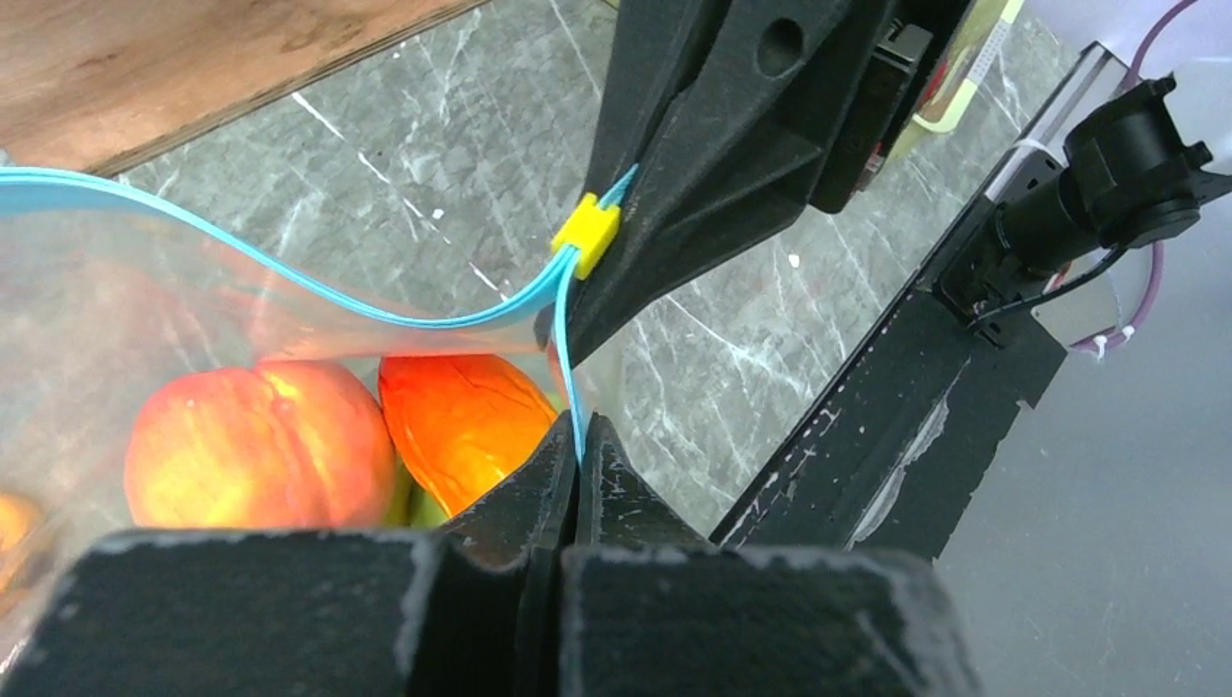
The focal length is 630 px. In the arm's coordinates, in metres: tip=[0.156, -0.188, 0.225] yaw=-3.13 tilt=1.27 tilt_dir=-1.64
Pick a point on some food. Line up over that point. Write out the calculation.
Food: at (259, 446)
Going straight down, the gripper lands at: (503, 519)
Offset right in the image ≈ -0.087 m
Offset up in the image ≈ 0.003 m
Image right, in the arm's axes = (cos(yaw), sin(yaw)) = (cos(-3.13), sin(-3.13)) = (-1.000, -0.012)
Image up, in the arm's axes = (-sin(yaw), cos(yaw)) = (0.012, -1.000)
Move = offset right × image right + offset up × image up = -0.087 × (-1.000, -0.012) + 0.003 × (0.012, -1.000) = (0.087, -0.002) m
Goal = tip + move = (0.156, -0.188) + (0.087, -0.002) = (0.243, -0.190) m
Distance to move = √(0.087² + (-0.002)²) = 0.087 m
Lined up before moving (within 0.02 m)? 0.087 ≥ 0.02, so no
